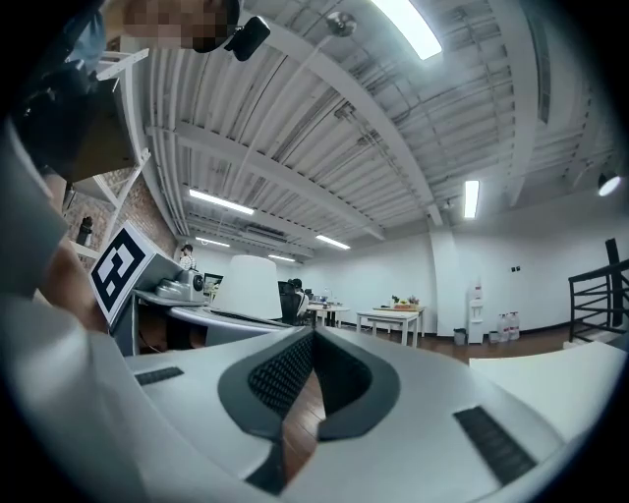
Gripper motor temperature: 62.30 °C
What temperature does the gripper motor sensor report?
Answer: The gripper motor sensor reports 62.30 °C.
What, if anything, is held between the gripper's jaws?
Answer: Nothing appears to be held between the gripper's jaws.
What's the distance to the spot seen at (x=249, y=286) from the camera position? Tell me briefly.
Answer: Maybe 0.35 m.
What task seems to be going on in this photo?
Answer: Unclear, perhaps handling tabletop items
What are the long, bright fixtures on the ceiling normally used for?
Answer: They are normally used to light up the room.
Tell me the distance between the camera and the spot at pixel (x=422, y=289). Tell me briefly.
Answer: The spot at pixel (x=422, y=289) sits about 2.85 m away.
